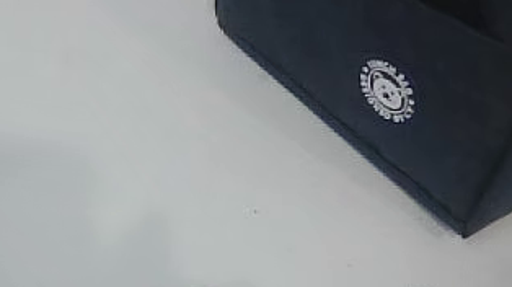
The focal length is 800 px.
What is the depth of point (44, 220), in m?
0.40
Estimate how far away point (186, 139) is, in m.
0.44
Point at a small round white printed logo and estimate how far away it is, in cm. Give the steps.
Pixel: (388, 90)
Edge pixels: (366, 62), (409, 119)
Apparent size = √((409 − 366)² + (119 − 62)²) = 71 px
True size ≈ 3.4 cm
Distance = focal length × true size ÷ apparent size = 800 × 3.4 ÷ 71 = 38.3 cm
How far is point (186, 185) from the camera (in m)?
0.42
